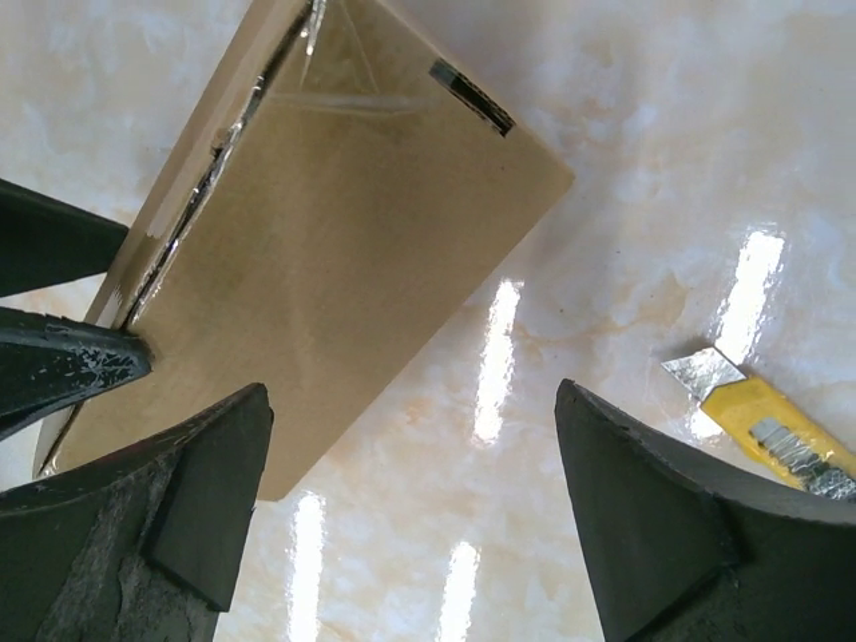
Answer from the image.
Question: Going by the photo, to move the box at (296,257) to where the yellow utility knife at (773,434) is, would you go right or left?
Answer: right

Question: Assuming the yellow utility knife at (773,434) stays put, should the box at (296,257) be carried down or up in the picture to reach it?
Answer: down

